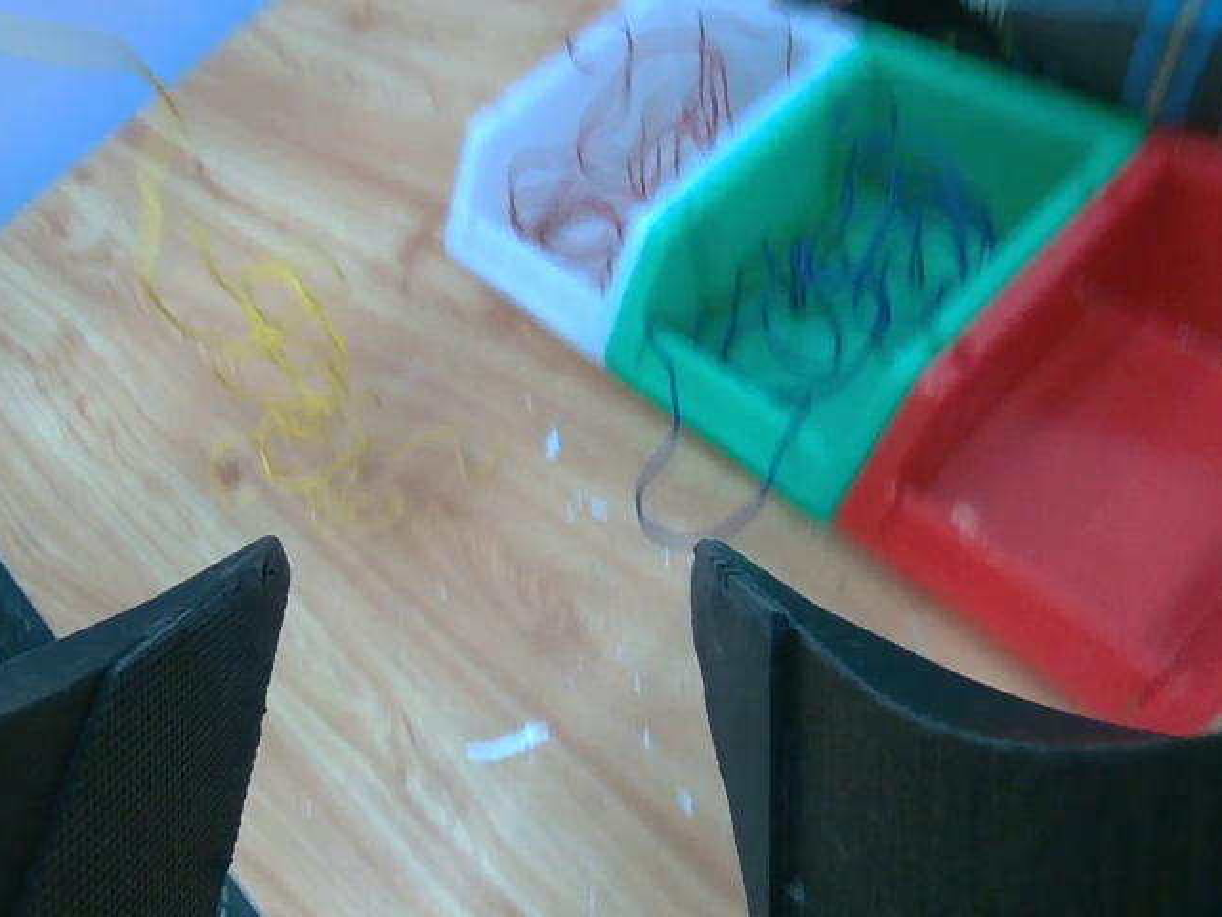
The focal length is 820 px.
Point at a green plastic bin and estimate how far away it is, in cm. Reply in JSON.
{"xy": [1033, 144], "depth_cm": 32.4}
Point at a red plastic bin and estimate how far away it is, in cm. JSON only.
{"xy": [1095, 491], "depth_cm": 31.4}
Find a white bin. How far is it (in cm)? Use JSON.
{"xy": [781, 46], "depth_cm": 38.7}
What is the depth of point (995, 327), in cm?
27.5
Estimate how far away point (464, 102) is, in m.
0.540
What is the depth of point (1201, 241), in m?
0.302
